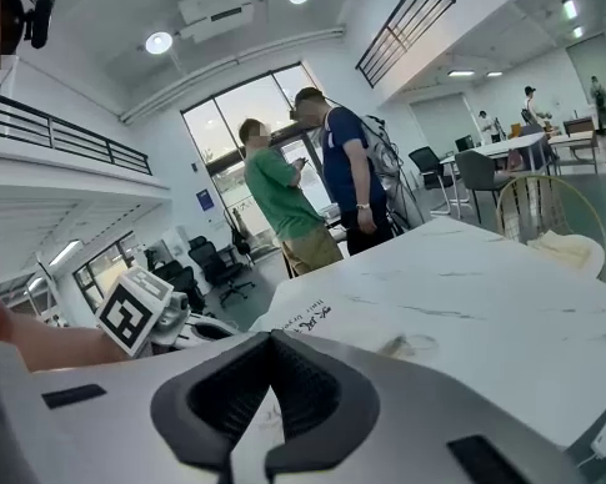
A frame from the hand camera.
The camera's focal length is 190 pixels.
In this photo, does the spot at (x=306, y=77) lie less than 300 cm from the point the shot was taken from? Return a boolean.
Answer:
false
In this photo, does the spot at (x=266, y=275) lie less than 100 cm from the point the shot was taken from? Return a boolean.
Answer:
false
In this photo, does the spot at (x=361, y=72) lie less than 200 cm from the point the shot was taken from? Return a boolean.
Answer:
false
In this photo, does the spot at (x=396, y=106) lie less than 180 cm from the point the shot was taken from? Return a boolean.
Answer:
false
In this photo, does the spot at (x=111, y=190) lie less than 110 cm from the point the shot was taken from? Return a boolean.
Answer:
false
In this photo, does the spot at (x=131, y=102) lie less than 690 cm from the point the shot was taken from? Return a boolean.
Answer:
true
